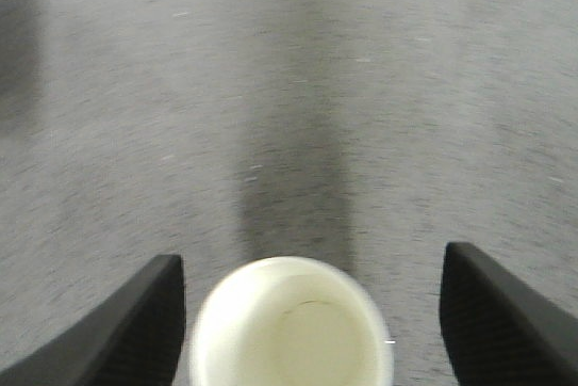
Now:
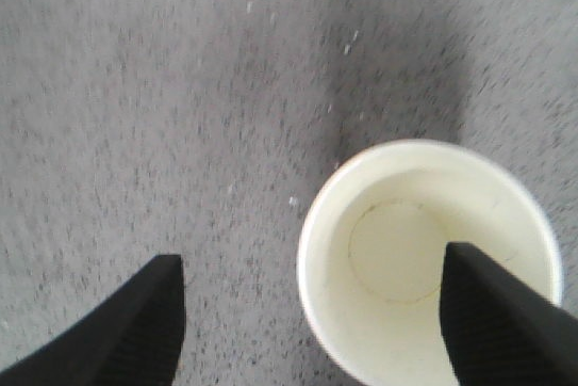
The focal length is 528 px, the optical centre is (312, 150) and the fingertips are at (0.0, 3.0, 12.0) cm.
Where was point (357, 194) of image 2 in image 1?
[252, 303]
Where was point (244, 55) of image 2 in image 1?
[168, 198]
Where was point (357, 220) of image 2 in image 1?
[276, 323]
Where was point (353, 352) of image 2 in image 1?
out of view
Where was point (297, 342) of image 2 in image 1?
out of view
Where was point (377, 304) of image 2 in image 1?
out of view
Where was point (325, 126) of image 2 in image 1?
[241, 247]
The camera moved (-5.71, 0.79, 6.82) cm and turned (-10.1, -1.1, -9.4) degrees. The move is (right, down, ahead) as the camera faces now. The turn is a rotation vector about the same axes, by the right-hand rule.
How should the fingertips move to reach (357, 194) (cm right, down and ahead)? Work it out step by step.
Same point in image 1: (252, 303)
Lens distortion: small
Corrected for the turn = (252, 303) rotated by (10.1, 1.1, 9.4) degrees = (248, 196)
Shift in x = 248 − 357 = -109 px
Pixels from centre = 248 − 312 = -64 px
Depth = (focal length × move right − pixels from centre × move ahead) ÷ shift = (528 × (-5.71) − (-64) × 6.82) ÷ (-109) = (-3014.88 − (-436.48)) ÷ (-109) = -2578.4 ÷ (-109) = 23.7 cm
Right of the camera = (x − centre x) × depth ÷ focal length = (357 − 312) × 23.7 ÷ 528 = 2.0 cm
Down from the camera = (y − centre y) × depth ÷ focal length = (194 − 150) × 23.7 ÷ 528 = 2.0 cm
From the fingertips = (right, down, depth) − fingertips = (2.0, 2.0, 23.7) − (0.0, 3.0, 12.0) = (2.0, -1.0, 11.7) cm
Between the fingers? no
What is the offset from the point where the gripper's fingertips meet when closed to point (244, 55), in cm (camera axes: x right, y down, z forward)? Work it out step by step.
Same point in image 1: (168, 198)
Lens distortion: small
Corrected for the turn = (168, 198) rotated by (10.1, 1.1, 9.4) degrees = (180, 82)
Shift in x = 180 − 244 = -64 px
Pixels from centre = 180 − 312 = -132 px
Depth = (focal length × move right − pixels from centre × move ahead) ÷ shift = (528 × (-5.71) − (-132) × 6.82) ÷ (-64) = (-3014.88 − (-900.24)) ÷ (-64) = -2114.64 ÷ (-64) = 33.0 cm
Right of the camera = (x − centre x) × depth ÷ focal length = (244 − 312) × 33.0 ÷ 528 = -4.2 cm
Down from the camera = (y − centre y) × depth ÷ focal length = (55 − 150) × 33.0 ÷ 528 = -5.9 cm
From the fingertips = (right, down, depth) − fingertips = (-4.2, -5.9, 33.0) − (0.0, 3.0, 12.0) = (-4.2, -8.9, 21.0) cm
Between the fingers? no
